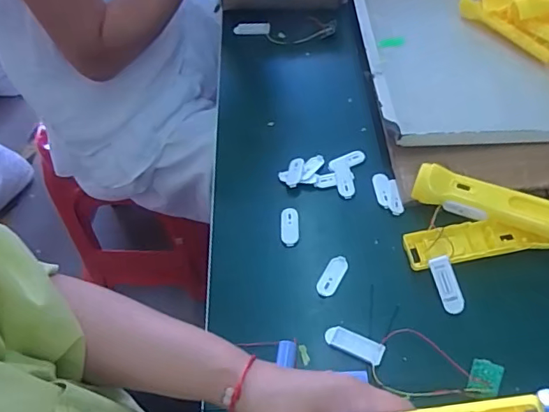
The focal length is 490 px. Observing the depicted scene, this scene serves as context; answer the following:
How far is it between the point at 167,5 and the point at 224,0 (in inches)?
5.48

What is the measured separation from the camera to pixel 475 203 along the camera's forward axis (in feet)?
1.74

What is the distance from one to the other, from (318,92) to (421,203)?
239 millimetres

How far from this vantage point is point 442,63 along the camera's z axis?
2.398ft

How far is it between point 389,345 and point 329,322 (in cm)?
6.2

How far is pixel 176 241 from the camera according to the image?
1141mm

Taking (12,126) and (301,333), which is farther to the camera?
(12,126)

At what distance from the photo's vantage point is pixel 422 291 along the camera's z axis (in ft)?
1.67

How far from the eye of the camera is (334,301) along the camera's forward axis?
511mm

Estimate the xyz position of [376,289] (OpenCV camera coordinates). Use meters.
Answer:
(0.108, 0.089, 0.515)

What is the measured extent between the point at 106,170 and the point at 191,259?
0.36 meters

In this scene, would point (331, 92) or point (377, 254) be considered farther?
point (331, 92)

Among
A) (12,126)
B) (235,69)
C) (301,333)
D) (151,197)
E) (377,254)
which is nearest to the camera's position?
(301,333)

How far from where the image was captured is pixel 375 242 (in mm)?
548

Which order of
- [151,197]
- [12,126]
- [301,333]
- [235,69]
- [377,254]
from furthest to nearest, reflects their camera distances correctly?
1. [12,126]
2. [151,197]
3. [235,69]
4. [377,254]
5. [301,333]

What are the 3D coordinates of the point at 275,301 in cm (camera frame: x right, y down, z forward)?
(0.1, 10.1, 51.5)

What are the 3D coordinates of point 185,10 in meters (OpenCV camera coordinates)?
(-0.170, -0.375, 0.942)

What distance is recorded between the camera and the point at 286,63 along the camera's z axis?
29.40 inches

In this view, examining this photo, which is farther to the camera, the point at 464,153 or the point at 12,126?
the point at 12,126

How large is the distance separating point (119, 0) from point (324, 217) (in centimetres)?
42.4

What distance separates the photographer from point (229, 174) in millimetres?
624

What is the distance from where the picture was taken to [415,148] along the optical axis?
595 mm

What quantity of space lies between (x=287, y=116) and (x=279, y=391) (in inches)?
17.03
